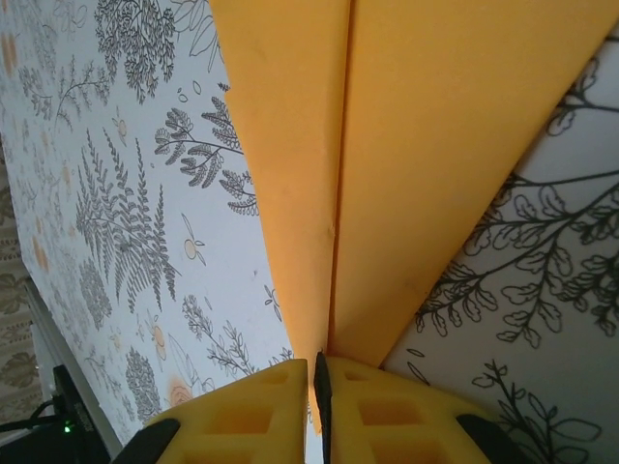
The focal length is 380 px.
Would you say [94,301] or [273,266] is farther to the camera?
[94,301]

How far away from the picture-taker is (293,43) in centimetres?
8.3

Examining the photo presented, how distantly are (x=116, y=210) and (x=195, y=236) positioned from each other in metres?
0.086

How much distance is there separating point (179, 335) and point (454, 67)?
151mm

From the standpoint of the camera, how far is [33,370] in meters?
0.631

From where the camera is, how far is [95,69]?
7.30 inches

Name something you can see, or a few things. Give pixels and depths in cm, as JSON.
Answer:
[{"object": "paper", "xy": [416, 145], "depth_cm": 6.8}]

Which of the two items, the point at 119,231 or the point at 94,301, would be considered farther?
the point at 94,301

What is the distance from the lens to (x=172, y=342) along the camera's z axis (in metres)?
0.173

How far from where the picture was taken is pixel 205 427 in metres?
0.061

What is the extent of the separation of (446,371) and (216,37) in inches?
4.14

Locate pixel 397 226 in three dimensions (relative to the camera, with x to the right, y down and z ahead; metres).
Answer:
(0.017, -0.001, 0.074)

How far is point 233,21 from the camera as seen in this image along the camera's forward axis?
98 millimetres

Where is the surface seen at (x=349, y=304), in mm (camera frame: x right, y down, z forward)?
(9, 17, 87)

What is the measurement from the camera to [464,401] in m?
0.067

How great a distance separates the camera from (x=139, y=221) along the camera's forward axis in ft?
0.578

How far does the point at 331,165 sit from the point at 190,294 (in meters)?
0.095

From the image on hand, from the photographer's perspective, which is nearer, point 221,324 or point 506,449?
point 506,449
